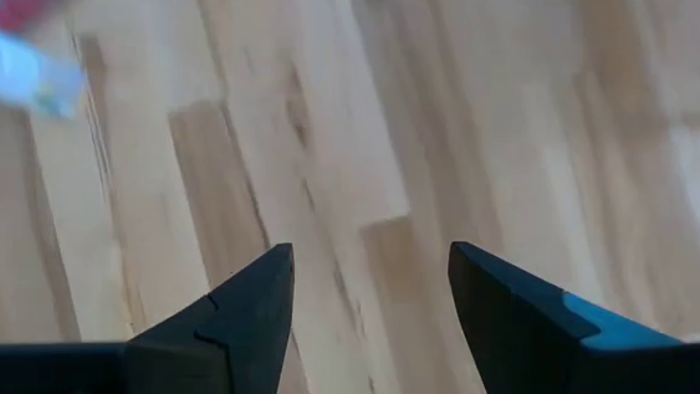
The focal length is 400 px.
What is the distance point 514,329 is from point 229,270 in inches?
8.14

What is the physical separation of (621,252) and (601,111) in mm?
88

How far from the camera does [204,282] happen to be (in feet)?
0.83

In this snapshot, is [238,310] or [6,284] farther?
[6,284]

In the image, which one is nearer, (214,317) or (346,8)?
(214,317)

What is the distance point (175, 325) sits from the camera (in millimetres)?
63

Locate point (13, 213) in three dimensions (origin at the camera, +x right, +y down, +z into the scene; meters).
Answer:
(-0.218, 0.010, 0.253)

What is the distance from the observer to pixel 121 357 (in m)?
0.04

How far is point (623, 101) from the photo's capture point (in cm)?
24.9

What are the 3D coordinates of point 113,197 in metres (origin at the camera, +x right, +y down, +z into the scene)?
(-0.151, 0.000, 0.253)

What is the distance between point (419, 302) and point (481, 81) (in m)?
0.14

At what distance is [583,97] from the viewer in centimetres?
24.9

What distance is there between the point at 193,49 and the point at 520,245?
239 mm

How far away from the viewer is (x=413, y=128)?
251 millimetres

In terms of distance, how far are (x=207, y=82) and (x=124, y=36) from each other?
0.06m

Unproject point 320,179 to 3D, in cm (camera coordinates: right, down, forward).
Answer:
(-1.9, -1.1, 25.2)

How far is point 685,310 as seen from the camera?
248 mm

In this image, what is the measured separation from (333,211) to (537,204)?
0.411 ft

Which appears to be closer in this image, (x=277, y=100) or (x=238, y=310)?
(x=238, y=310)

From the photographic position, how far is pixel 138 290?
0.25 meters

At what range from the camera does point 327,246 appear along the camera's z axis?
9.90 inches
